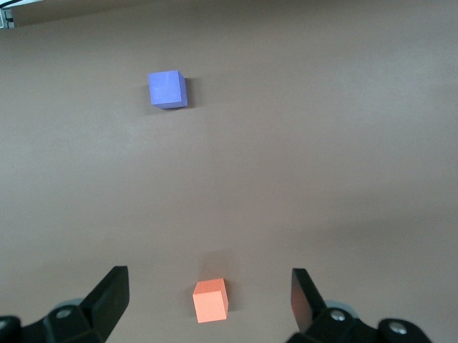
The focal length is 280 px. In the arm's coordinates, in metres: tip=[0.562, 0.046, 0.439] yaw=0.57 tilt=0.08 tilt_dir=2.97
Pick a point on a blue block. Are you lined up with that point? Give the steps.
Blue block: pixel (167, 85)
Where the gripper would land: (236, 187)
Error right in the picture ≈ -0.125 m
Error up in the picture ≈ 0.206 m
Picture right, in the arm's axes = (cos(yaw), sin(yaw)) = (cos(0.57), sin(0.57)) = (0.842, 0.540)
Picture up, in the arm's axes = (-sin(yaw), cos(yaw)) = (-0.540, 0.842)
Move = error right * picture right + error up * picture up = -0.125 * (0.842, 0.540) + 0.206 * (-0.540, 0.842) = (-0.216, 0.106) m
Goal = tip + move = (0.562, 0.046) + (-0.216, 0.106) = (0.346, 0.152) m
Length of the move = sqrt((-0.216)^2 + 0.106^2) = 0.241 m
Lined up (within 0.02 m)? 0.241 >= 0.02, so no
